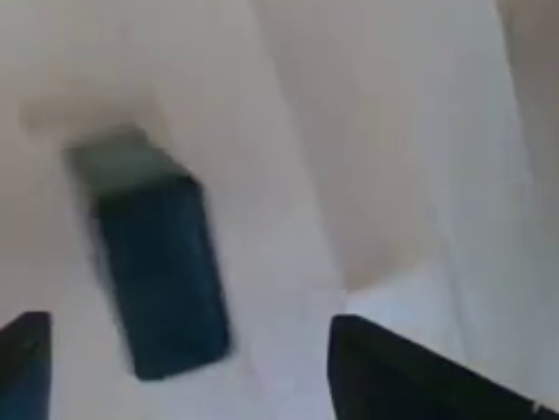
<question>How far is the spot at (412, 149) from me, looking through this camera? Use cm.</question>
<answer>30.9 cm</answer>
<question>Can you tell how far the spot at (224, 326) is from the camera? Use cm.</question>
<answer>20.6 cm</answer>
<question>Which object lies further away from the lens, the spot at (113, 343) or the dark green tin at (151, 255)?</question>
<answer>The spot at (113, 343)</answer>
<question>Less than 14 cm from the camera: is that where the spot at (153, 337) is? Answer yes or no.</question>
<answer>No</answer>
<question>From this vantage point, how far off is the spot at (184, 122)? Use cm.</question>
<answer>27.1 cm</answer>
